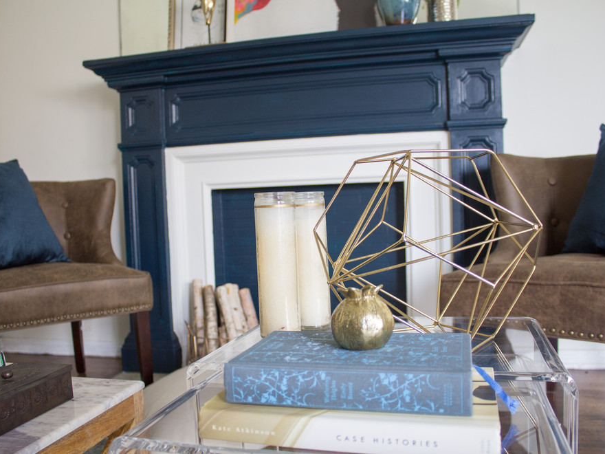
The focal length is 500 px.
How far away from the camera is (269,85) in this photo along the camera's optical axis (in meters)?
2.34

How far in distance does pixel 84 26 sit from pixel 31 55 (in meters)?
0.36

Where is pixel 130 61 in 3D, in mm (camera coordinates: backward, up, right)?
(-2342, 767, -798)

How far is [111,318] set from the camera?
2696 mm

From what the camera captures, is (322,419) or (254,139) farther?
(254,139)

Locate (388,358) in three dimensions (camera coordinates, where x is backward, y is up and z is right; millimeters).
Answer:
(-584, -152, 100)

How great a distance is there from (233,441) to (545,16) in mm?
2286

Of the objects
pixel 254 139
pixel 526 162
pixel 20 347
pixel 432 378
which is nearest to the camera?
pixel 432 378

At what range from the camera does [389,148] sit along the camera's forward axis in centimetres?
227

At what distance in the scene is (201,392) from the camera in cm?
72

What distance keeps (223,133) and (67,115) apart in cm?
96

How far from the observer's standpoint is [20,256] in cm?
195

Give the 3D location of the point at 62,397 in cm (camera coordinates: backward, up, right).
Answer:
(-95, -32, -45)

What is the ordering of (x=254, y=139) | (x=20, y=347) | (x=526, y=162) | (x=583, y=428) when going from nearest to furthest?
(x=583, y=428), (x=526, y=162), (x=254, y=139), (x=20, y=347)

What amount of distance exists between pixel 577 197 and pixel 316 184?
1.09 m

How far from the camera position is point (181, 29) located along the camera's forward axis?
8.28ft

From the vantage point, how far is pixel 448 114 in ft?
7.14

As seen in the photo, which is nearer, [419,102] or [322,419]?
[322,419]

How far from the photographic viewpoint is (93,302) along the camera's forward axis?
183cm

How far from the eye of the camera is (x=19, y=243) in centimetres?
196

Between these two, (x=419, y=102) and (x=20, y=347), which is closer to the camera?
(x=419, y=102)

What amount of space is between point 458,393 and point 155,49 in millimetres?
2499

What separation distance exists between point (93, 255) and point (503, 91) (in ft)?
6.39
